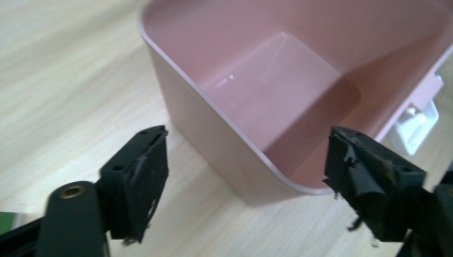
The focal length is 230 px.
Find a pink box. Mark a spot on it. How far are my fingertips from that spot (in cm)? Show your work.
Where the fingertips would meet: at (246, 144), depth ≈ 11.4 cm
Pink box: at (277, 70), depth ≈ 29.6 cm
Forward = object depth - fingertip depth = 29.6 - 11.4 = 18.2 cm
Right of the fingertips ≈ 5.5 cm
Down from the fingertips ≈ -8.2 cm
Straight-line distance = √(forward² + right² + down²) = √(18.2² + 5.5² + (-8.2)²) = 20.7 cm
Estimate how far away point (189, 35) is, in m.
0.211
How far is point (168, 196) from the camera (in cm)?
22.3
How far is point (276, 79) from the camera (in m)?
0.290
